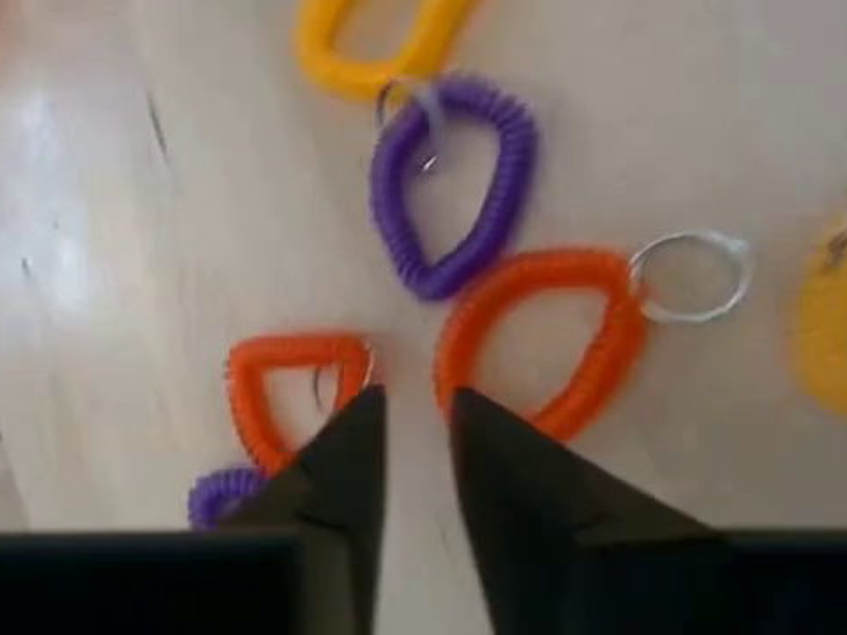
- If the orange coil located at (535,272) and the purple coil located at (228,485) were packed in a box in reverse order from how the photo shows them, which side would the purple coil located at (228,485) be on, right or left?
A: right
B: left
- A
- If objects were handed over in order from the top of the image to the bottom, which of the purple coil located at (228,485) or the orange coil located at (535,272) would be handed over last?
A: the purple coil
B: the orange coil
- A
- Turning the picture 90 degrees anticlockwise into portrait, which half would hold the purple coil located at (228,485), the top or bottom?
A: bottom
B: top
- A
